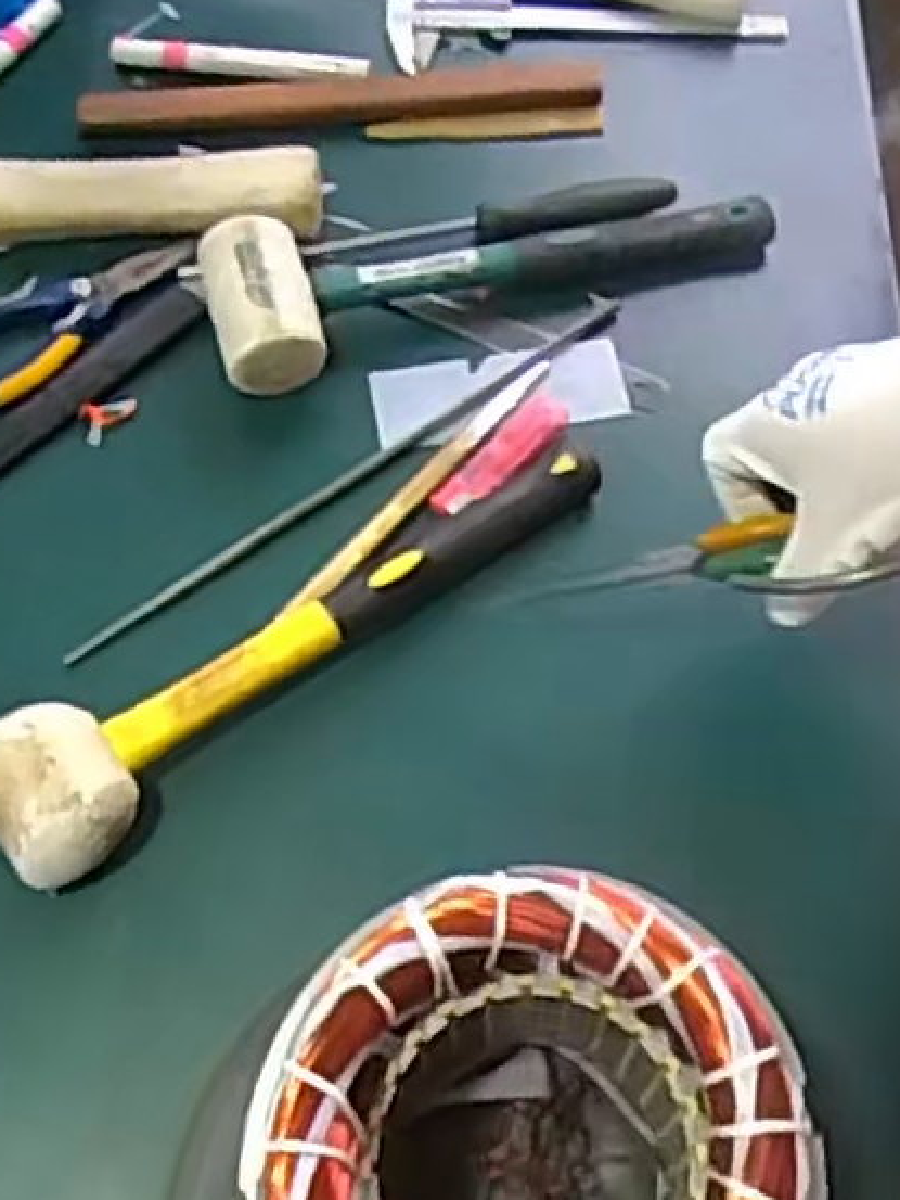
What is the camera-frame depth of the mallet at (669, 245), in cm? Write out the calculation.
Edges: (197, 278), (766, 256)
Actual size across the line of sight ≈ 27.8 cm
Apparent size = √((766 − 197)² + (278 − 256)²) = 569 px
Focal length ≈ 1400 px
Distance = focal length × actual size ÷ apparent size = 1400 × 27.8 ÷ 569 = 68.4 cm
